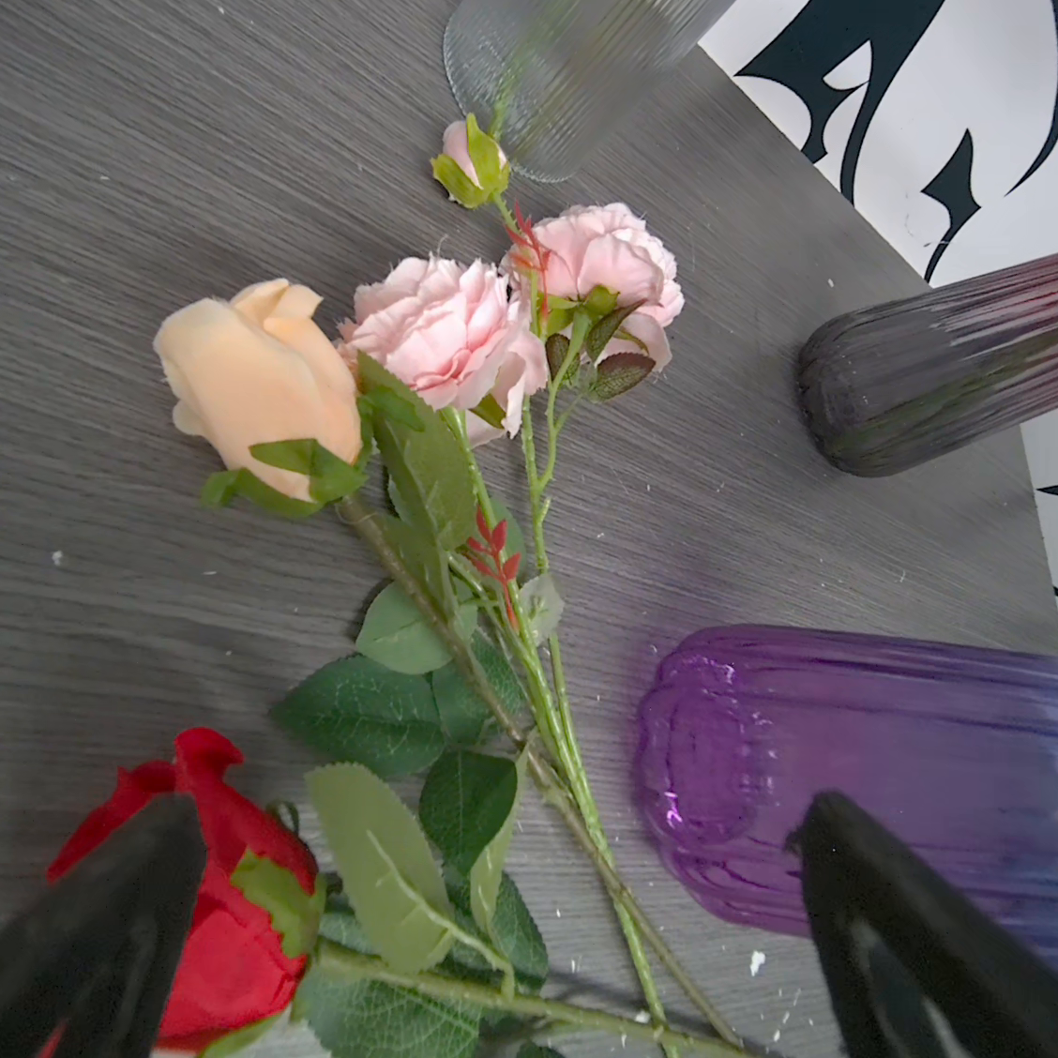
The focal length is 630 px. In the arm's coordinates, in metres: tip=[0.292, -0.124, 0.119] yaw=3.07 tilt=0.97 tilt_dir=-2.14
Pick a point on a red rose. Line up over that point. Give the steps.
Red rose: pixel (240, 969)
Where the gripper would land: (320, 797)
Gap right in the image ≈ -0.014 m
Gap up in the image ≈ -0.028 m
Image right, in the arm's axes = (cos(yaw), sin(yaw)) = (cos(3.07), sin(3.07)) = (-0.997, 0.072)
Image up, in the arm's axes = (-sin(yaw), cos(yaw)) = (-0.072, -0.997)
Move = gap right * image right + gap up * image up = -0.014 * (-0.997, 0.072) + (-0.028) * (-0.072, -0.997) = (0.016, 0.027) m
Target = tip + move = (0.292, -0.124) + (0.016, 0.027) = (0.308, -0.097) m
Length of the move = sqrt(0.016^2 + 0.027^2) = 0.031 m
Lined up to begin with (within 0.02 m)? 0.031 >= 0.02, so no
